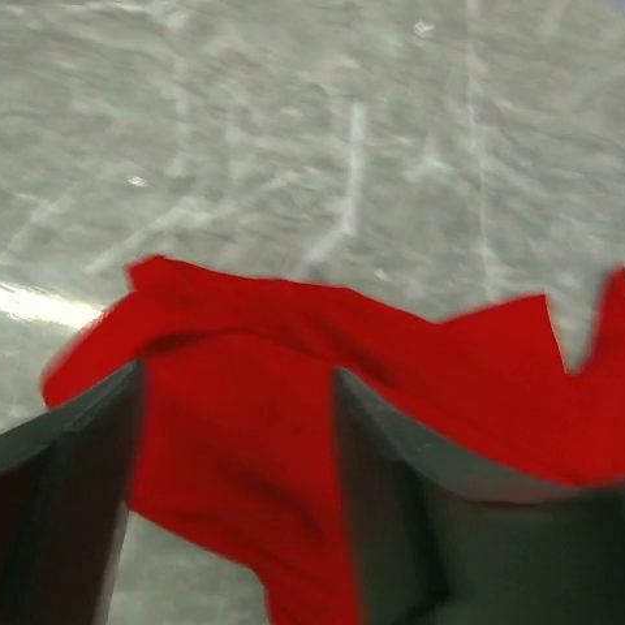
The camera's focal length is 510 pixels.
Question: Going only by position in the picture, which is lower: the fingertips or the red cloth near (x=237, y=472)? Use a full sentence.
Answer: In the picture, the red cloth near (x=237, y=472) appears lower than the fingertips.

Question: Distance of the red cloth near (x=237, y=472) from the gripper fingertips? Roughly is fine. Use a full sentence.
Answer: From the fingertips, the distance to the red cloth near (x=237, y=472) comes to 7 inches.

